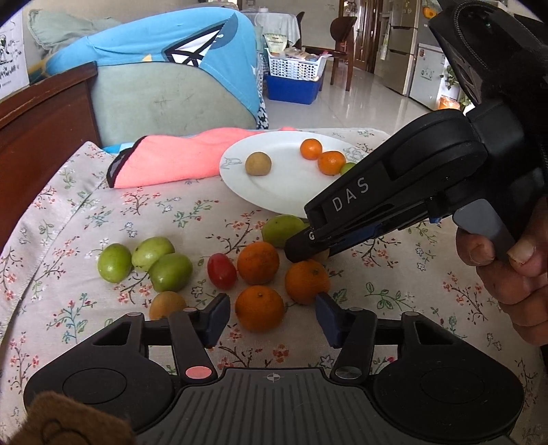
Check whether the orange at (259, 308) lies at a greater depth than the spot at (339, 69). no
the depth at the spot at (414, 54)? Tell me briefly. Around 80.6 inches.
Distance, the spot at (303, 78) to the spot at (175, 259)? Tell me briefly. About 69.6 inches apart.
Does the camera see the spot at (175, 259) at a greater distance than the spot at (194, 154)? no
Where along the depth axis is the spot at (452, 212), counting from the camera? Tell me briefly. Roughly 4.3 inches.
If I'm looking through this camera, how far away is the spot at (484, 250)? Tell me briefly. It's 3.9 inches away.
